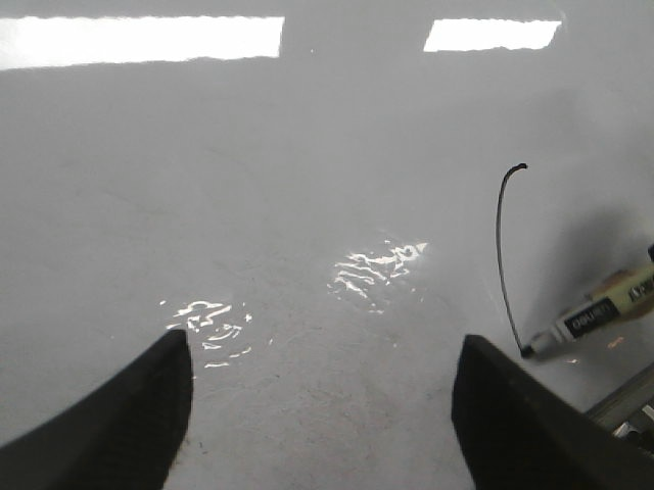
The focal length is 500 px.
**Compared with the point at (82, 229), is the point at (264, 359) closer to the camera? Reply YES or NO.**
NO

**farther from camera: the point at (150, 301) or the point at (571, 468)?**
point at (150, 301)

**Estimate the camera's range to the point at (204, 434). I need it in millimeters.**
190

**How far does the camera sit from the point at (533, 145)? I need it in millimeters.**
312

